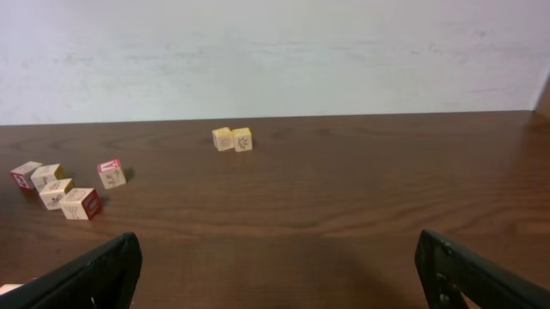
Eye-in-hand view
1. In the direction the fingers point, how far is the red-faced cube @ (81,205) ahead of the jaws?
The remaining forward travel before the fingers are even with the red-faced cube @ (81,205) is 209 millimeters.
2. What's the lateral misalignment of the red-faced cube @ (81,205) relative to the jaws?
The lateral move that lines the hand up with the red-faced cube @ (81,205) is 237 millimeters left.
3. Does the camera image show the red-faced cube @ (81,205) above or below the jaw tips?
In the camera image, the red-faced cube @ (81,205) is above the jaw tips.
